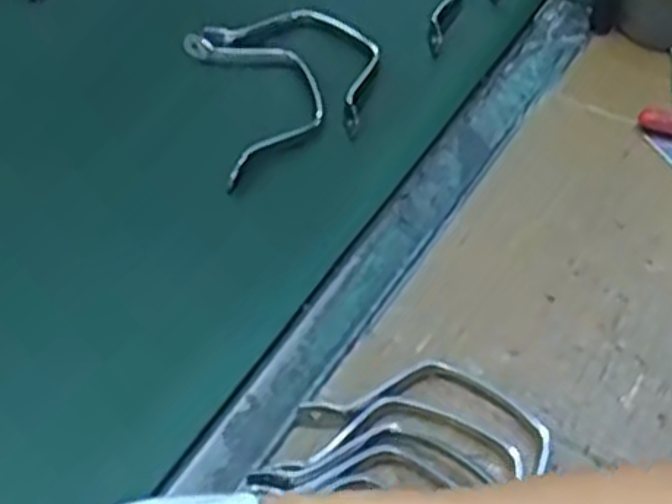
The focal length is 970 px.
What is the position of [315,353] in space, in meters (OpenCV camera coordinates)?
(-0.011, 0.056, 0.535)

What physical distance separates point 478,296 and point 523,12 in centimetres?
25.5

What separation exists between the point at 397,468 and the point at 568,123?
281 mm

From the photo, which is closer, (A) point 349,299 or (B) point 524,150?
(A) point 349,299

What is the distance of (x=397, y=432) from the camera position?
49.4cm

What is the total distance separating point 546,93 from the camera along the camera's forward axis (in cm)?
66.1

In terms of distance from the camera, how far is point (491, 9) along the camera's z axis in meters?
0.718

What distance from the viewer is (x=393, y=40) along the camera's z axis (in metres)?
0.684

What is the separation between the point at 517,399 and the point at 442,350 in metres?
0.048

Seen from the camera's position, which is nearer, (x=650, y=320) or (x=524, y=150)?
(x=650, y=320)

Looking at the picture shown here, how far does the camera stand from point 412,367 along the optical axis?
1.699 ft

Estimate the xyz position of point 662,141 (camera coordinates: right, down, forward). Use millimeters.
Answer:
(216, -73, 636)

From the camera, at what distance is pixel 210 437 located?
0.503 metres

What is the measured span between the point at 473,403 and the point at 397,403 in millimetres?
43

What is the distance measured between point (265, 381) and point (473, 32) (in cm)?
32.8

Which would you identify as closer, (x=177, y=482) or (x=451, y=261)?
(x=177, y=482)

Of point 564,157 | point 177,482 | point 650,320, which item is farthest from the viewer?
point 564,157

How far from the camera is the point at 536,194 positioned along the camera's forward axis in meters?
0.612

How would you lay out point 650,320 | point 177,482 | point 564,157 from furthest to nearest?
point 564,157, point 650,320, point 177,482

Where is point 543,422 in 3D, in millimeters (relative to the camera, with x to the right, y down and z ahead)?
(109, 90, 507)

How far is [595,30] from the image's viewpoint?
704mm

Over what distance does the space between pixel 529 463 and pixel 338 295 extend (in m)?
0.148

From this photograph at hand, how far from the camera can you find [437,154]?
24.86 inches
